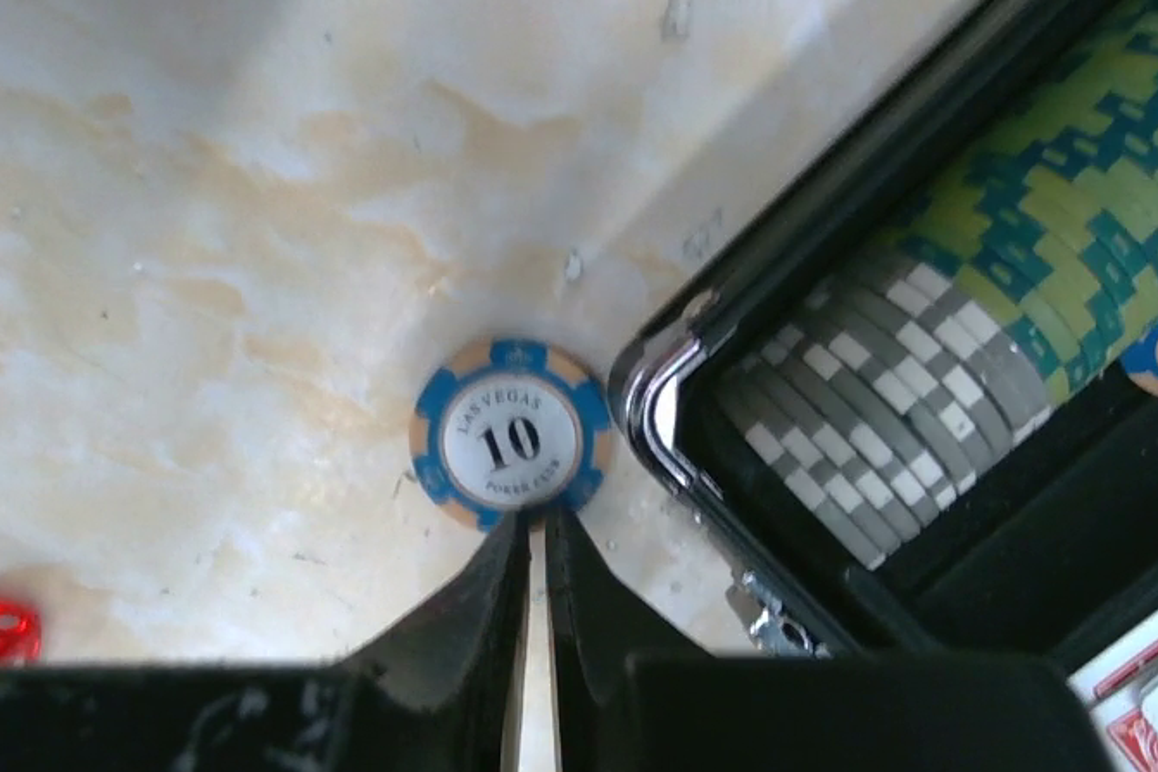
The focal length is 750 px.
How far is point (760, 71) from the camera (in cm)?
13.6
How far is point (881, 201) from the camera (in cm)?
11.2
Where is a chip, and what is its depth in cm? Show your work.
Location: (511, 418)
Opposite edges: (488, 338), (526, 507)
Span in pixels = √((526 - 488)² + (507 - 338)²) = 173 px
Actual span ≈ 3.5 cm
Distance = focal length × actual span / span in pixels = 750 × 3.5 / 173 = 15.2 cm
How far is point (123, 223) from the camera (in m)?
0.14
